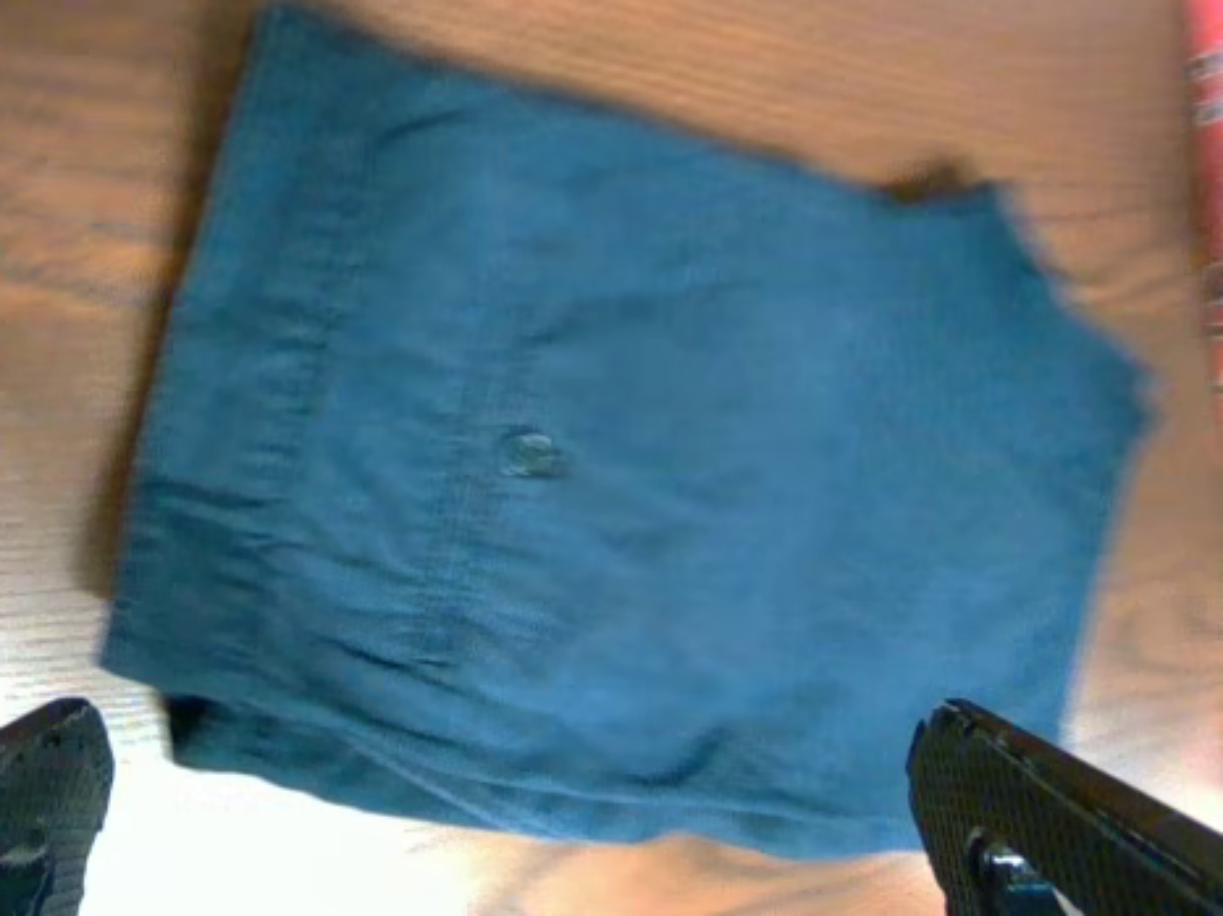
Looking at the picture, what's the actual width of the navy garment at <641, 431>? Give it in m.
approximately 0.256 meters
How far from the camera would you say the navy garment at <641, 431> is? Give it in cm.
approximately 31.0 centimeters
